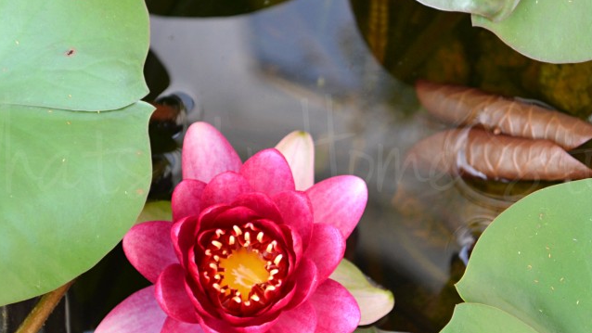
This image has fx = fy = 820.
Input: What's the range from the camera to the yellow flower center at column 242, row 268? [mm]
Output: Looks like 320 mm.
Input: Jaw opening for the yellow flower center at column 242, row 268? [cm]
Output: 3.5 cm
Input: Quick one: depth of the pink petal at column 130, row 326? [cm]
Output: Somewhere near 33.7 cm.
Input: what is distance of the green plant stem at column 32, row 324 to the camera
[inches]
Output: 13.8 in, roughly.
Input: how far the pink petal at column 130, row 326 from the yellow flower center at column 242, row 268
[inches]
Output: Roughly 2.2 in in a straight line.
